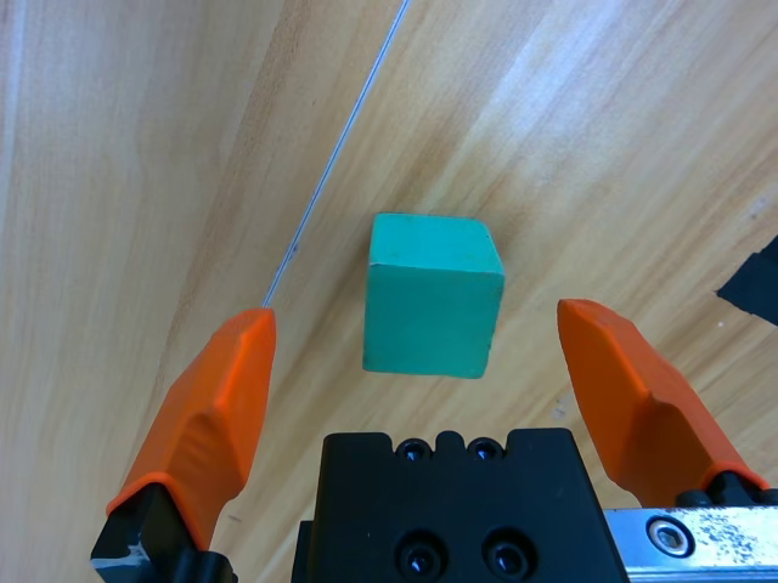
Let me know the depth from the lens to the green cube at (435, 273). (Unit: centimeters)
13.9 centimeters
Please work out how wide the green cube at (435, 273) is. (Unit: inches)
1.6 inches
